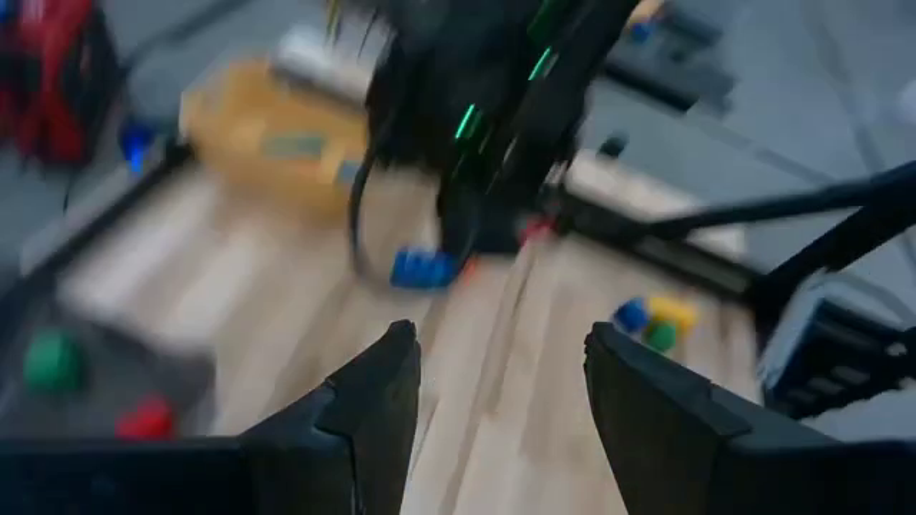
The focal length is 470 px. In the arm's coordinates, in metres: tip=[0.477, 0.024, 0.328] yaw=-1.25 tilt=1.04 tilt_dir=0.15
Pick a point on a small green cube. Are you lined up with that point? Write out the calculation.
Small green cube: pixel (52, 365)
Spot straight below the gripper: below the picture
Gap right in the picture ~ -0.246 m
Gap up in the picture ~ 0.101 m
Picture right, in the arm's axes = (cos(yaw), sin(yaw)) = (cos(-1.25), sin(-1.25)) = (0.315, -0.949)
Picture up, in the arm's axes = (-sin(yaw), cos(yaw)) = (0.949, 0.315)
Move = gap right * picture right + gap up * picture up = -0.246 * (0.315, -0.949) + 0.101 * (0.949, 0.315) = (0.018, 0.265) m
New position = tip + move = (0.477, 0.024) + (0.018, 0.265) = (0.495, 0.289) m
Distance to move = sqrt(0.018**2 + 0.265**2) = 0.266 m
Lined up (within 0.02 m)? 0.266 >= 0.02, so no
